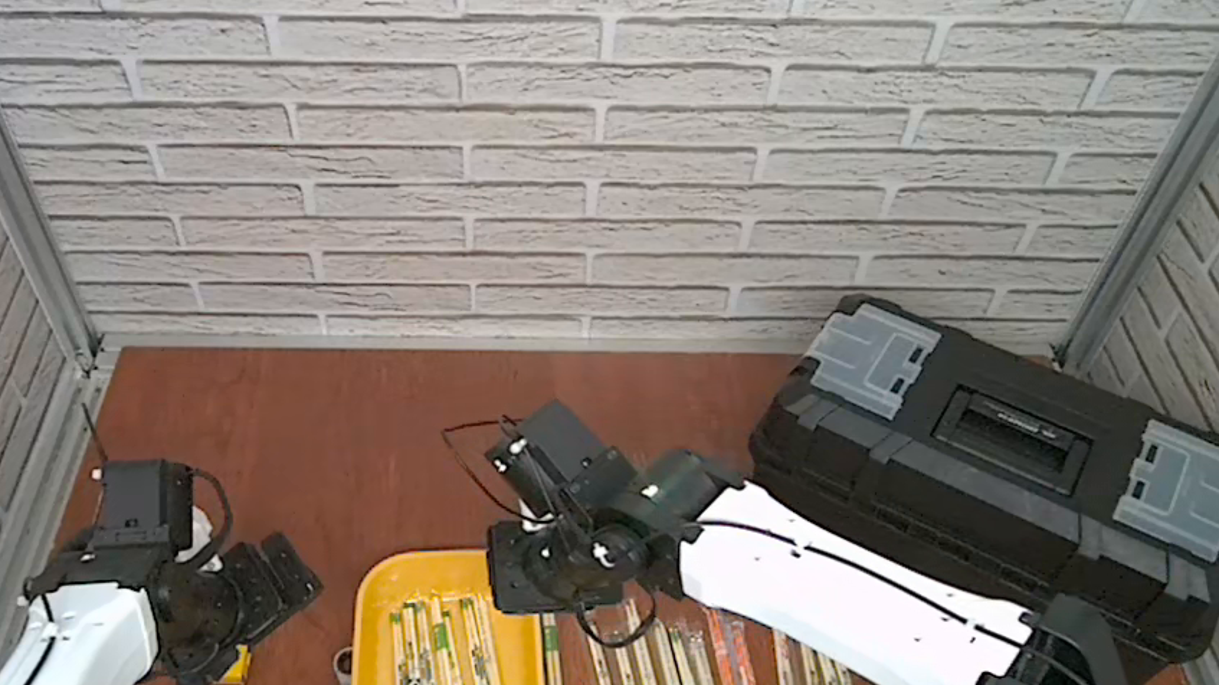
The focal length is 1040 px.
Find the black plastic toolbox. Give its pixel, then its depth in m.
(1023, 472), 0.898 m
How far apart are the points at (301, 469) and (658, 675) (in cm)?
43.8
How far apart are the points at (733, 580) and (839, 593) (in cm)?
5.7
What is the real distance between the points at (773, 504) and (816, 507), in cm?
39.7
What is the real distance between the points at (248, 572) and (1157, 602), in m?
0.730
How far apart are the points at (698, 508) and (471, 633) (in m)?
0.435
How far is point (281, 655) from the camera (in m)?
0.979
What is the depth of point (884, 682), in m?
0.541
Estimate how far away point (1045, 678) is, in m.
0.544
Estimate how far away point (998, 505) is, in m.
0.889
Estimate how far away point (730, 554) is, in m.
0.575
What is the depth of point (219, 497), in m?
0.780
